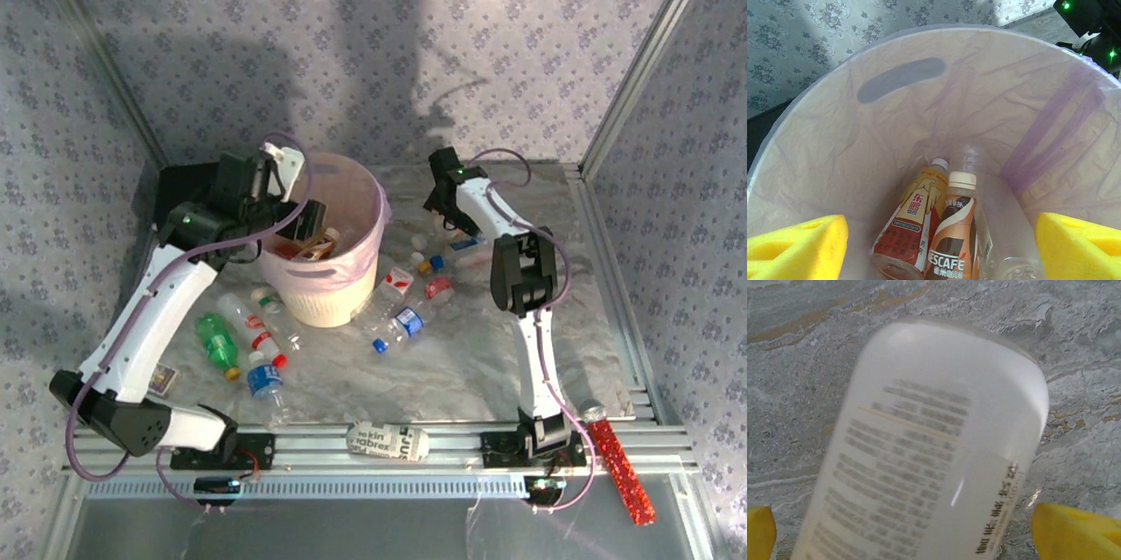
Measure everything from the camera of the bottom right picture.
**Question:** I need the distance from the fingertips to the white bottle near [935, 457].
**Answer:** 3.6 centimeters

